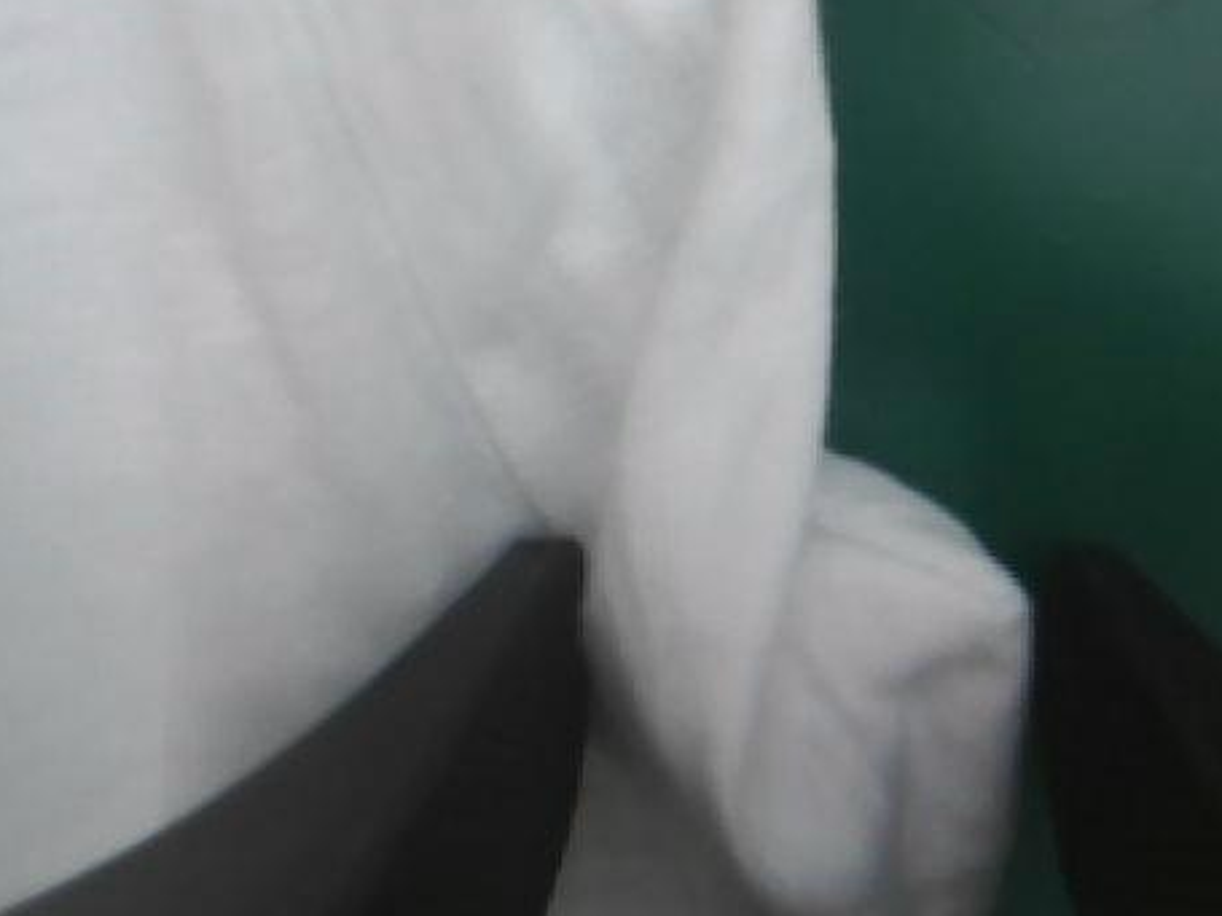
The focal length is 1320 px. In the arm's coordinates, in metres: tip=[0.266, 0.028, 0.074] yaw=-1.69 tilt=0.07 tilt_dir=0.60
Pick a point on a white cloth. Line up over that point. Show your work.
White cloth: at (388, 143)
Where the gripper would land: (815, 643)
Error right in the image ≈ -0.037 m
Error up in the image ≈ 0.046 m
Image right, in the arm's axes = (cos(yaw), sin(yaw)) = (cos(-1.69), sin(-1.69)) = (-0.119, -0.993)
Image up, in the arm's axes = (-sin(yaw), cos(yaw)) = (0.993, -0.119)
Move = error right · image right + error up · image up = -0.037 · (-0.119, -0.993) + 0.046 · (0.993, -0.119) = (0.050, 0.031) m
Goal = tip + move = (0.266, 0.028) + (0.050, 0.031) = (0.316, 0.059) m
Distance to move = √(0.050² + 0.031²) = 0.059 m
Lined up to begin with (within 0.02 m)? 0.059 ≥ 0.02, so no
